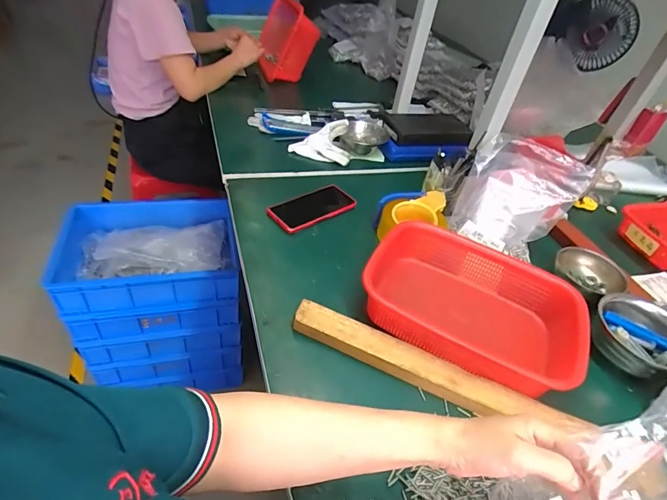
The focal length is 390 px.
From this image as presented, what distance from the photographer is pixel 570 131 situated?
979 millimetres

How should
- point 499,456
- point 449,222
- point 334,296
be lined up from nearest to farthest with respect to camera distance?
point 499,456 → point 334,296 → point 449,222

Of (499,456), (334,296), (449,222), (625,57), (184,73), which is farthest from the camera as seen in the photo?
(184,73)

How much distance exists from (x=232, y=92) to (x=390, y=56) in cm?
55.5

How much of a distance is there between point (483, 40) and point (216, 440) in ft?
4.543

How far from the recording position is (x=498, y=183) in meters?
0.688

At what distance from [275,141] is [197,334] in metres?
0.527

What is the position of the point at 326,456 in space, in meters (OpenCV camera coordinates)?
(-0.007, 0.174, 0.329)

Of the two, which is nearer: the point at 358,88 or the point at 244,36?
the point at 244,36

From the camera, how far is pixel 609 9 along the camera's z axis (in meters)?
0.824

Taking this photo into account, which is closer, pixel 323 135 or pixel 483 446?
pixel 483 446

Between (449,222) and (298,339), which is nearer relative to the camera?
(298,339)

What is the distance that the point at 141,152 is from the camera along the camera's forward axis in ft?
3.897

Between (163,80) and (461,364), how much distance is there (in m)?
1.053

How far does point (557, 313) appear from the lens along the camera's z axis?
55.7 centimetres

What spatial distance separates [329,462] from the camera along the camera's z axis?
1.088 ft

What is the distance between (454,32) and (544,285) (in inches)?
39.39

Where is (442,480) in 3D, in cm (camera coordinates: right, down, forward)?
(11.2, 24.0, 41.3)

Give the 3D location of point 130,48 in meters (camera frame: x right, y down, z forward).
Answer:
(-0.542, -0.535, 1.020)

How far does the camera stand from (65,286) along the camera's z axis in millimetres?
794

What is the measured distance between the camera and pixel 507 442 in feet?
1.030

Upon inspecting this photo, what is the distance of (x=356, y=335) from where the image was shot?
0.512 meters

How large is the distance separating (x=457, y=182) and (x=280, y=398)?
540 mm
